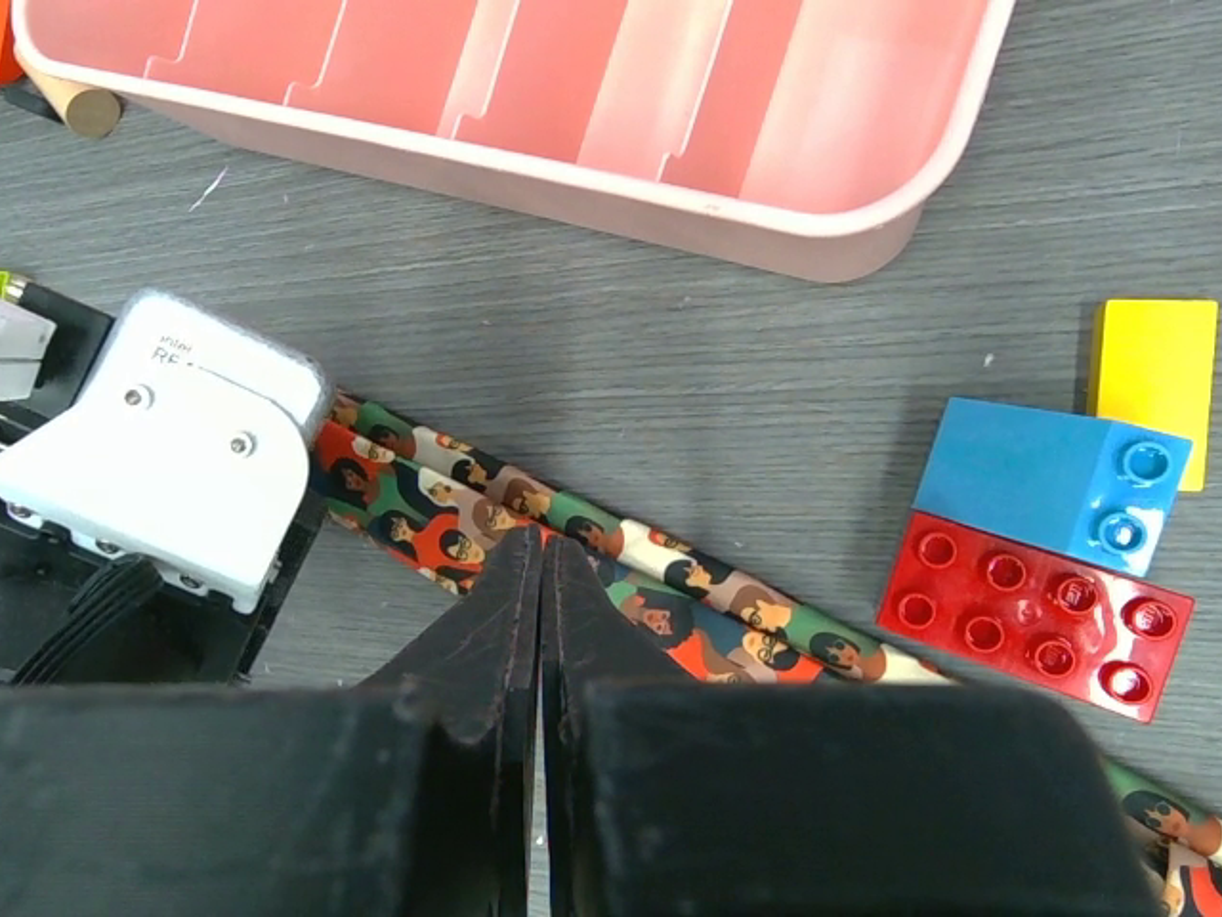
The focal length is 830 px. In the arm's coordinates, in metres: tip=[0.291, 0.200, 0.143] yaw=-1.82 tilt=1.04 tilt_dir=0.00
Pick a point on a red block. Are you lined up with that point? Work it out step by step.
Red block: pixel (1060, 621)
Going straight down, the gripper lands at: (697, 551)
Offset right in the picture ≈ 0.095 m
Offset up in the picture ≈ -0.016 m
Picture right, in the arm's axes = (cos(yaw), sin(yaw)) = (cos(-1.82), sin(-1.82)) = (-0.247, -0.969)
Picture up, in the arm's axes = (-sin(yaw), cos(yaw)) = (0.969, -0.247)
Move = offset right * picture right + offset up * picture up = 0.095 * (-0.247, -0.969) + (-0.016) * (0.969, -0.247) = (-0.039, -0.088) m
New position = tip + move = (0.291, 0.200) + (-0.039, -0.088) = (0.252, 0.112) m
Length of the move = sqrt((-0.039)^2 + (-0.088)^2) = 0.096 m
Lined up (within 0.02 m)? 0.096 >= 0.02, so no
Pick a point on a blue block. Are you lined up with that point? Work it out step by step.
Blue block: pixel (1060, 482)
Going straight down, the gripper lands at: (697, 551)
Offset right in the picture ≈ 0.095 m
Offset up in the picture ≈ 0.016 m
Picture right, in the arm's axes = (cos(yaw), sin(yaw)) = (cos(-1.82), sin(-1.82)) = (-0.247, -0.969)
Picture up, in the arm's axes = (-sin(yaw), cos(yaw)) = (0.969, -0.247)
Move = offset right * picture right + offset up * picture up = 0.095 * (-0.247, -0.969) + 0.016 * (0.969, -0.247) = (-0.008, -0.096) m
New position = tip + move = (0.291, 0.200) + (-0.008, -0.096) = (0.283, 0.104) m
Length of the move = sqrt((-0.008)^2 + (-0.096)^2) = 0.096 m
Lined up (within 0.02 m)? 0.096 >= 0.02, so no
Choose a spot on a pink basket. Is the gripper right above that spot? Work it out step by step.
Pink basket: pixel (728, 128)
Going straight down, the gripper lands at: (697, 551)
Offset right in the picture ≈ 0.016 m
Offset up in the picture ≈ 0.129 m
Picture right, in the arm's axes = (cos(yaw), sin(yaw)) = (cos(-1.82), sin(-1.82)) = (-0.247, -0.969)
Picture up, in the arm's axes = (-sin(yaw), cos(yaw)) = (0.969, -0.247)
Move = offset right * picture right + offset up * picture up = 0.016 * (-0.247, -0.969) + 0.129 * (0.969, -0.247) = (0.121, -0.047) m
New position = tip + move = (0.291, 0.200) + (0.121, -0.047) = (0.412, 0.153) m
Length of the move = sqrt(0.121^2 + (-0.047)^2) = 0.130 m
Lined up (within 0.02 m)? 0.130 >= 0.02, so no
